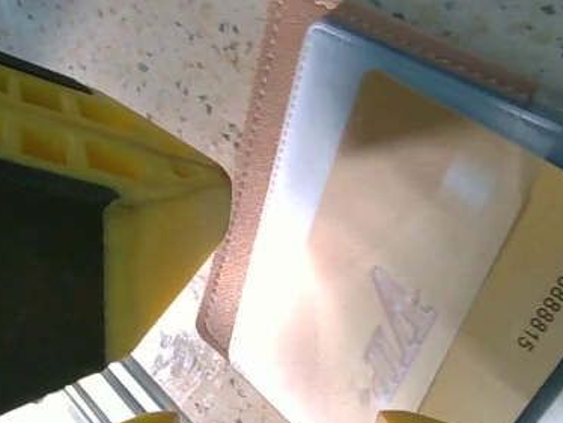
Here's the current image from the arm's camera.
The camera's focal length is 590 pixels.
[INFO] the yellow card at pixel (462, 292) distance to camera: 105 millimeters
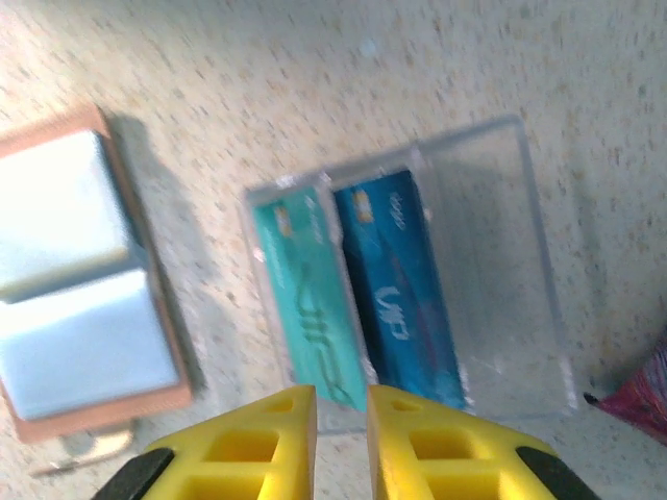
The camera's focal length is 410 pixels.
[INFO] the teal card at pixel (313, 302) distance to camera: 171 millimeters
